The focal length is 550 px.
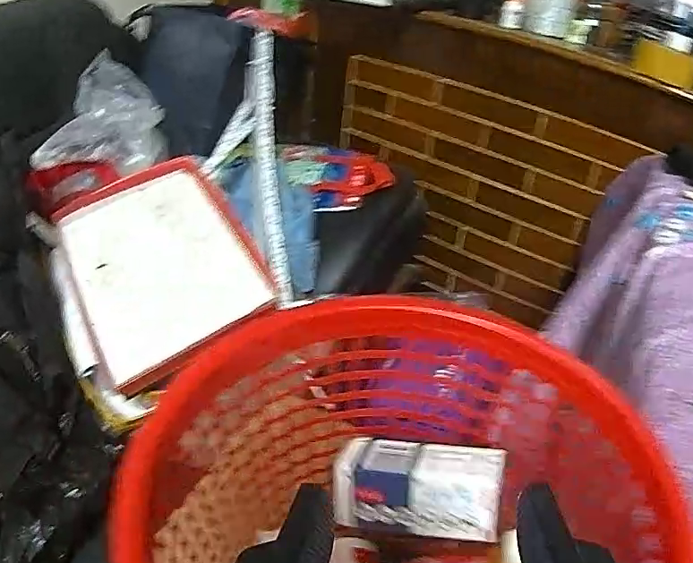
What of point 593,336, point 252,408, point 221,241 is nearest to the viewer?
point 252,408

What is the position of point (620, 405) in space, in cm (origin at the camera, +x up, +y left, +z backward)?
(-5.1, -11.5, -20.6)

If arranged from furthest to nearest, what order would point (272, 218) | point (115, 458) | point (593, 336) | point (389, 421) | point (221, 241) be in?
point (272, 218) > point (221, 241) > point (115, 458) > point (593, 336) > point (389, 421)

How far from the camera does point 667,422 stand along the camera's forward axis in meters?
0.251

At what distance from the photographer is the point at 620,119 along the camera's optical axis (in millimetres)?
759

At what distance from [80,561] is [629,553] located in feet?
1.694

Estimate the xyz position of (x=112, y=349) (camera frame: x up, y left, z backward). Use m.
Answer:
(-0.068, 0.262, -0.572)

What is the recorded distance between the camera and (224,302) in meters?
0.609

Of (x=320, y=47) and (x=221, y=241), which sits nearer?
(x=221, y=241)

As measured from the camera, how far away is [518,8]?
32.13 inches

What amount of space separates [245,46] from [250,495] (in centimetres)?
81.7

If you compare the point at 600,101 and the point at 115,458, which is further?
the point at 600,101

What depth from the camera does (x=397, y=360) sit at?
0.860 feet

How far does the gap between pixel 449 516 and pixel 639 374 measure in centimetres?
15.3

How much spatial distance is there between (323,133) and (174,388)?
1.015 m

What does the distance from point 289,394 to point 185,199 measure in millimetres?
533

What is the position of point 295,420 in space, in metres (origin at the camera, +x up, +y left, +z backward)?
(-0.063, 0.024, -0.249)

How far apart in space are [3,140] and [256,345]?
507 mm

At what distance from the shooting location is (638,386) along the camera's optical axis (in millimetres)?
287

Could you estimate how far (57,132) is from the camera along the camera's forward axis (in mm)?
759

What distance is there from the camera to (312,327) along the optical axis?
0.771 ft

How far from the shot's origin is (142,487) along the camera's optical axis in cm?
16.0

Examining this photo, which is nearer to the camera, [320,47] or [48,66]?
[48,66]
